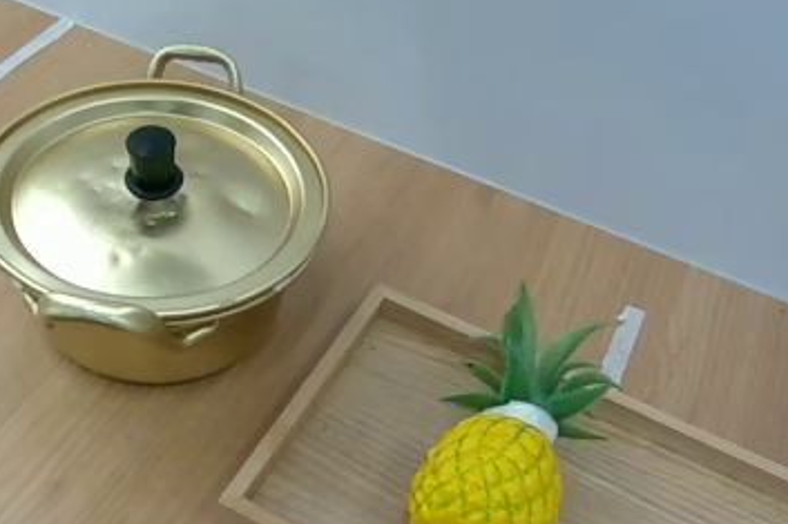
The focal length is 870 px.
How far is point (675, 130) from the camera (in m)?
0.479
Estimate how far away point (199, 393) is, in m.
0.436
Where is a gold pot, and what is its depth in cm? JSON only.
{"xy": [150, 210], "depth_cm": 40.3}
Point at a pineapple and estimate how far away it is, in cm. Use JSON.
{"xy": [483, 502], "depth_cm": 33.4}
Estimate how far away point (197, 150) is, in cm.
43.8
